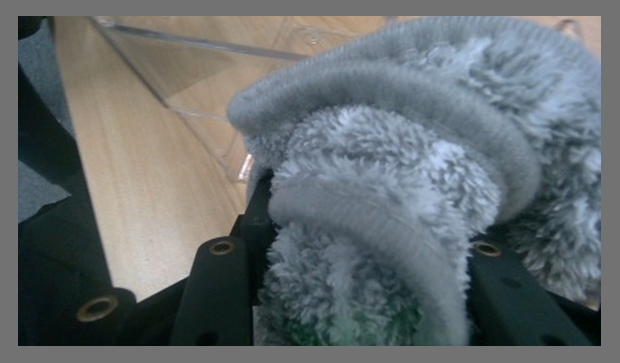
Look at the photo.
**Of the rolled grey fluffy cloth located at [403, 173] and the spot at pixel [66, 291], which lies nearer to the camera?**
The rolled grey fluffy cloth located at [403, 173]

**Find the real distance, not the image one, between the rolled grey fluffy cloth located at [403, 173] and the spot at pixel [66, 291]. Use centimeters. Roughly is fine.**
30 cm

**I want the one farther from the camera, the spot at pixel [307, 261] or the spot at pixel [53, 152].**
The spot at pixel [53, 152]

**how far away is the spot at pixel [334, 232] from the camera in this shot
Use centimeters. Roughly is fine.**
7 cm

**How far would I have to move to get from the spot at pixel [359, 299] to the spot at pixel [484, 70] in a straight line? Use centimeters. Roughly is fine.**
6 cm

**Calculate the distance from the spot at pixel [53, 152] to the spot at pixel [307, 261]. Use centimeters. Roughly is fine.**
43 cm

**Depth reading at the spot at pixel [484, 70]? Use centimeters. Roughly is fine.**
7 cm

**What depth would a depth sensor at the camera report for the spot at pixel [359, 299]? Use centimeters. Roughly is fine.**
7 cm

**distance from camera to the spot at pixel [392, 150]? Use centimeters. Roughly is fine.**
7 cm

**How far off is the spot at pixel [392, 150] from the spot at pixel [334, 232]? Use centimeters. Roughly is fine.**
2 cm

